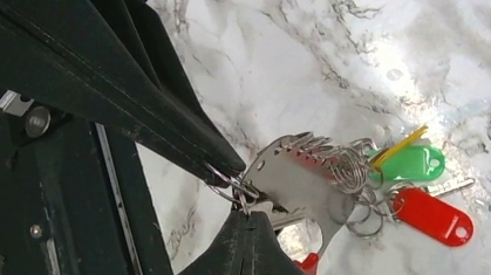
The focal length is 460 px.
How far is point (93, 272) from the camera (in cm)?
36.6
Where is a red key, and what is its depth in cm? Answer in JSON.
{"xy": [424, 212], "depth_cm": 27.4}
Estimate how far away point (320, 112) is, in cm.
32.4
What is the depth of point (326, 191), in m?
0.185
